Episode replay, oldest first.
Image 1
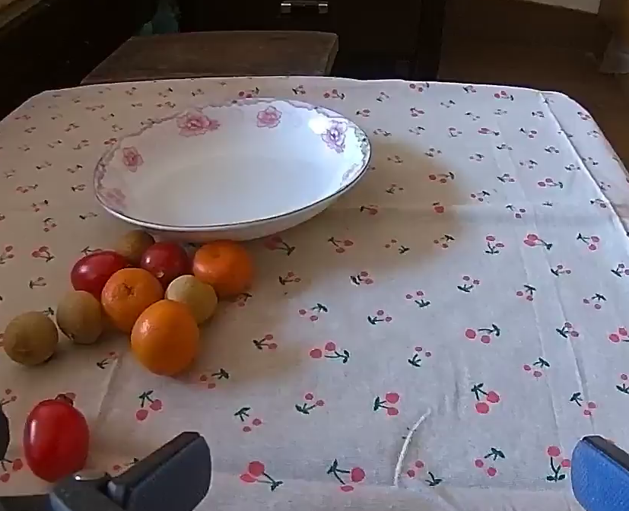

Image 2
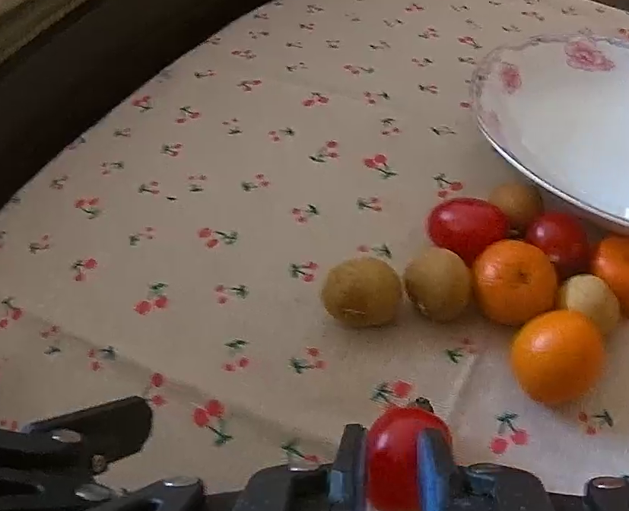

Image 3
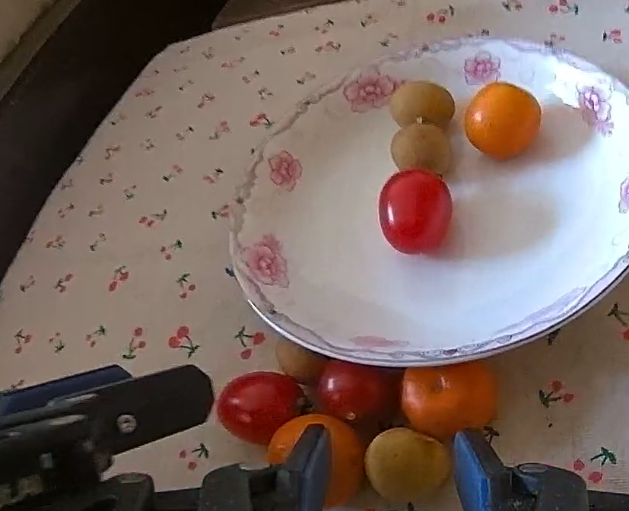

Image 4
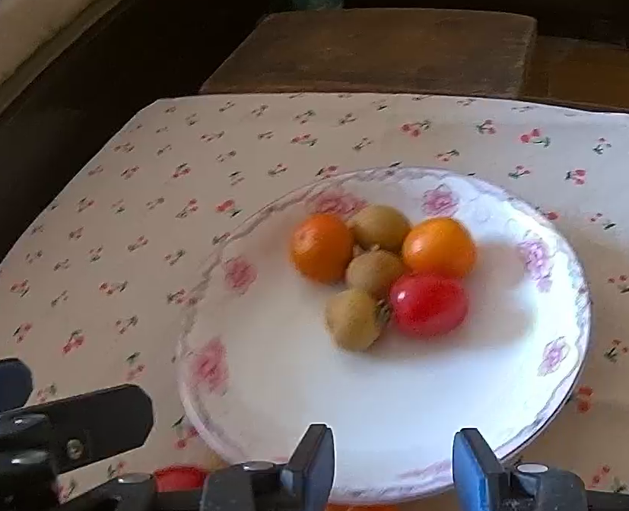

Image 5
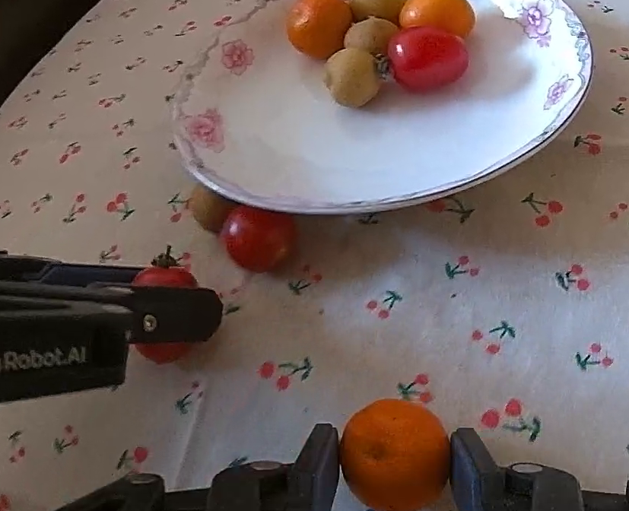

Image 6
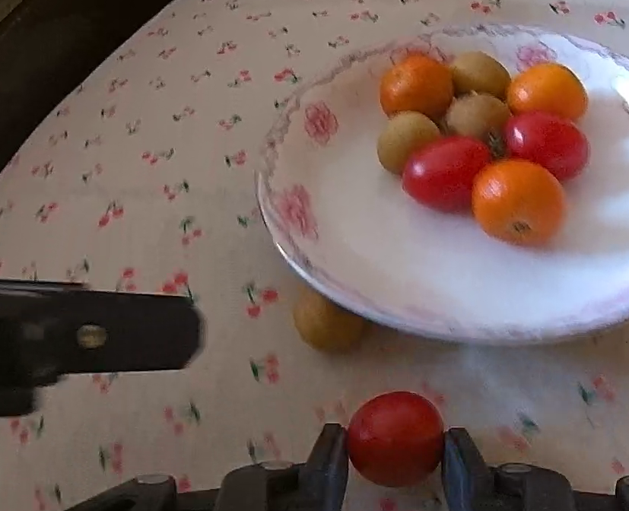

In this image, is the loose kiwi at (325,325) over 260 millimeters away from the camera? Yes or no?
no

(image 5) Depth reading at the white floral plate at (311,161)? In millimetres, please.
243 millimeters

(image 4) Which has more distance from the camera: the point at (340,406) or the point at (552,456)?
the point at (340,406)

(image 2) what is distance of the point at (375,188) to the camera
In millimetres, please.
278 millimeters

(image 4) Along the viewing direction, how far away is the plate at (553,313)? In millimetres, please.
233 millimeters

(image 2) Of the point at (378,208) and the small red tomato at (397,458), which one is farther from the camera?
the point at (378,208)

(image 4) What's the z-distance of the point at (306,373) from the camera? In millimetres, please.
260 millimeters

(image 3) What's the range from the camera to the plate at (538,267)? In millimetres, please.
206 millimeters

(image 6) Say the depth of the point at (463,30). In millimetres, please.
265 millimeters

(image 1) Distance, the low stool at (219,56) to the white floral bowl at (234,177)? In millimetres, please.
277 millimeters

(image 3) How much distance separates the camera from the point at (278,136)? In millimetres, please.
279 millimeters

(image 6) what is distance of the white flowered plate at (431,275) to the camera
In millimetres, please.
205 millimeters

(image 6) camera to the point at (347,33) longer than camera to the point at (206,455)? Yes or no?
yes

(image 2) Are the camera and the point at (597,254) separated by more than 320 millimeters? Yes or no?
no

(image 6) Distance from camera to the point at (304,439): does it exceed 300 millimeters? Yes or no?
no

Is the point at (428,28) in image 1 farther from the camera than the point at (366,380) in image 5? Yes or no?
yes

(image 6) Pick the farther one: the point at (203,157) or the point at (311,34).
the point at (311,34)

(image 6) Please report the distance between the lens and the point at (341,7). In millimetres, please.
368 millimeters

